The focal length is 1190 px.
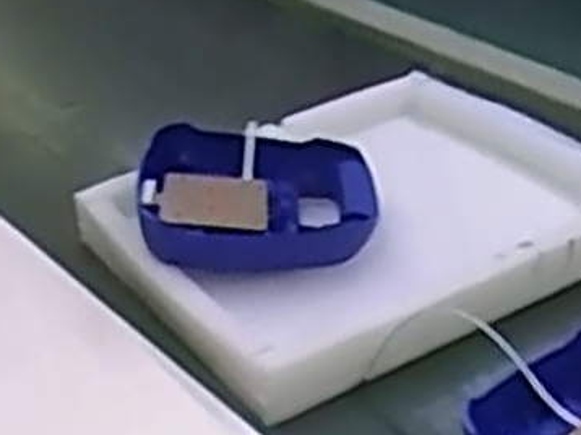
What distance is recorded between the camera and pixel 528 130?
1.007 metres

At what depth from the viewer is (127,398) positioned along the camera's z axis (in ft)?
2.853

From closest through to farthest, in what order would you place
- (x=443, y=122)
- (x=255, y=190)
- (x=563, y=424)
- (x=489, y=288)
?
(x=563, y=424), (x=489, y=288), (x=255, y=190), (x=443, y=122)

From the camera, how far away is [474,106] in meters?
1.054

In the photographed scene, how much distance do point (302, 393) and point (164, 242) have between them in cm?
15.7

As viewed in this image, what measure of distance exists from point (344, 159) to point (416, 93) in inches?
6.36

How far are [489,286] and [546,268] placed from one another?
4.9cm

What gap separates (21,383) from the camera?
0.861 m

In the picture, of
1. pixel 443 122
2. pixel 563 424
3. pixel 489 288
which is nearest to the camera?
pixel 563 424

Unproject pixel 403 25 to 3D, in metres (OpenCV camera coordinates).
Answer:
(0.136, -0.233, 1.446)

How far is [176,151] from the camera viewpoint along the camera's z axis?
928 mm

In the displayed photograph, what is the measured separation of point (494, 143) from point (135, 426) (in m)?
0.384

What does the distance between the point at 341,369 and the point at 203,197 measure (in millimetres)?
202

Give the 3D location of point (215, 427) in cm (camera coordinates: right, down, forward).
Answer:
(-5.4, 14.9, 84.6)

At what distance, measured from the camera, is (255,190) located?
929 millimetres

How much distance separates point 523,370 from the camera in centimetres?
76.1

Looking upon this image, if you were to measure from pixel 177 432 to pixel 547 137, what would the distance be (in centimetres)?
39.0

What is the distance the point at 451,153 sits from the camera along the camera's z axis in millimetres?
1027

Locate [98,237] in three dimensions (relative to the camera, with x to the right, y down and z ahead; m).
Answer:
(-0.152, 0.016, 0.932)

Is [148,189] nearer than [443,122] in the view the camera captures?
Yes

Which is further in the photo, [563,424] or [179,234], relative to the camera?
[179,234]

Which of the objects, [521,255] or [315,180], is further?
[315,180]

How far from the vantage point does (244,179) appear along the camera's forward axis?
0.934 m
